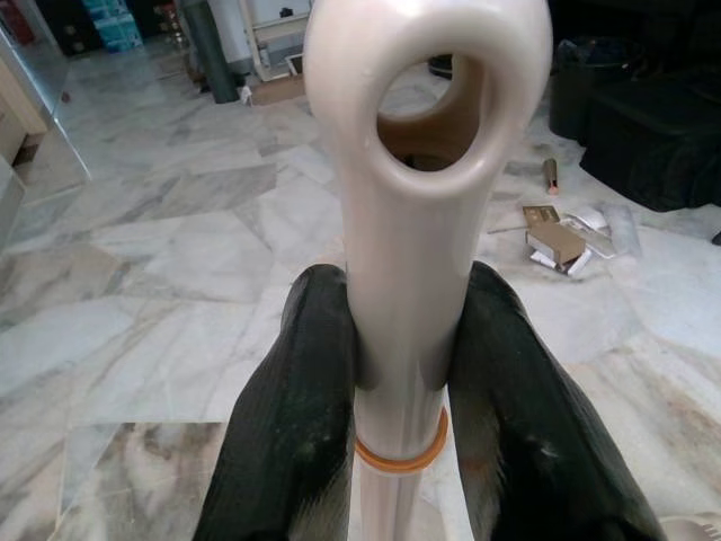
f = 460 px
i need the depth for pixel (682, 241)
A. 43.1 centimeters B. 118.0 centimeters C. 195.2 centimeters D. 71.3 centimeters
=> B
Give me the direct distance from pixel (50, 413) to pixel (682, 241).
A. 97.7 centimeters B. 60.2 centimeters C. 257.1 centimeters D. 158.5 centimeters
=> D
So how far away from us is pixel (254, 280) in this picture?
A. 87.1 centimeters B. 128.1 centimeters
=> B
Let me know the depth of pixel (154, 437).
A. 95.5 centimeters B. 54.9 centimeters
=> A
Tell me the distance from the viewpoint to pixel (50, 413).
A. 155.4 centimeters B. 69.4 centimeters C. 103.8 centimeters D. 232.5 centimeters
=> C
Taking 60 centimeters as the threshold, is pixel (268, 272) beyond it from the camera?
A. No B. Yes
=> B
